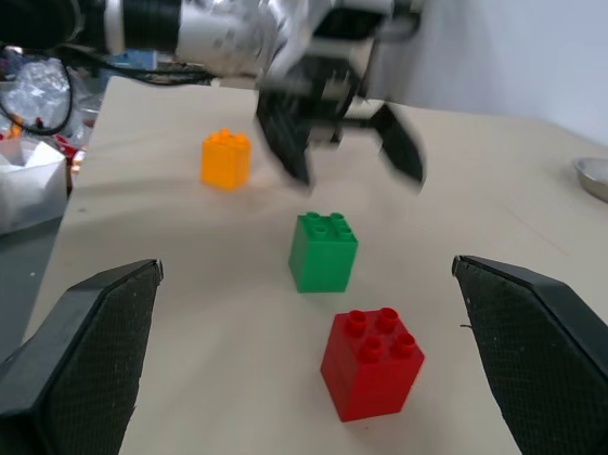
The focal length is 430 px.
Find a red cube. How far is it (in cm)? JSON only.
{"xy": [373, 364], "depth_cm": 17.5}
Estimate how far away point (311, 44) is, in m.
0.28
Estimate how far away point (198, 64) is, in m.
0.34
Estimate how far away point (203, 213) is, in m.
0.34
